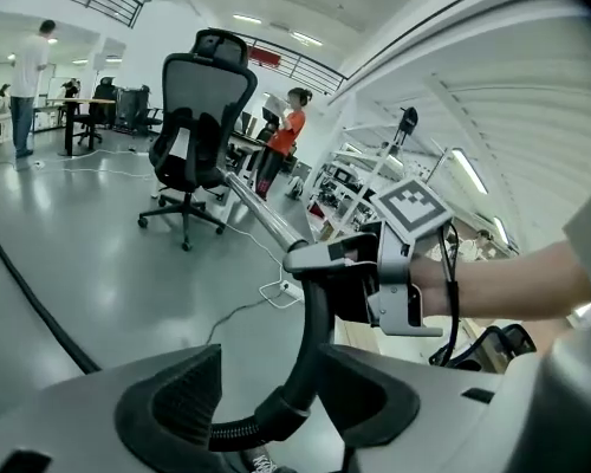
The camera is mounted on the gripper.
- i need the depth for the surface at (231, 247)
[feet] Roughly is fine. Spell it out.
- Four feet.
- Quick one: depth of the surface at (285, 213) (feet)? Roughly is fine. Spell it out.
- Nine feet.
- Find the depth of the surface at (213, 276). [feet] Roughly is fine. Spell it out.
- Three feet.
- I'm wondering how far the surface at (305, 96) is from the surface at (213, 276). [feet] Roughly is fine. Spell it out.
- Seven feet.
- For my depth test, please say which of the surface at (305, 96) and the surface at (174, 111) is the farther object.
- The surface at (305, 96).
- For this image, determine the depth of the surface at (323, 105). [feet] Roughly is fine. Spell it out.
- Seventeen feet.
